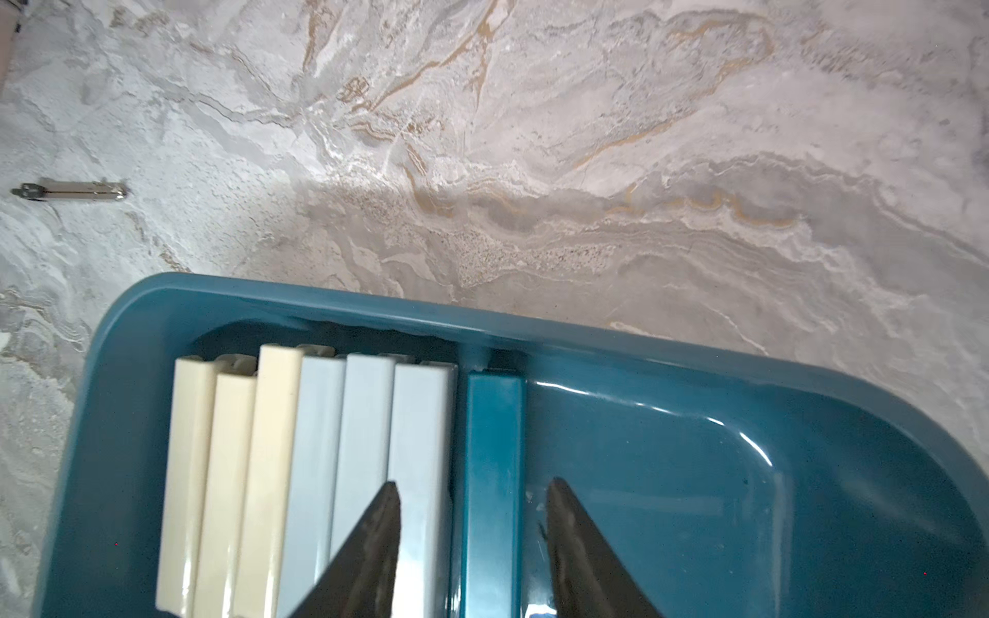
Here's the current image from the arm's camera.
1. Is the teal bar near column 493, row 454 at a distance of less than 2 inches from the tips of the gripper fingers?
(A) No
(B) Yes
(A) No
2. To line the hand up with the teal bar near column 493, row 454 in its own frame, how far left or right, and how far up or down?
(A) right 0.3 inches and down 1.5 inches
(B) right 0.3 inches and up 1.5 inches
(A) right 0.3 inches and down 1.5 inches
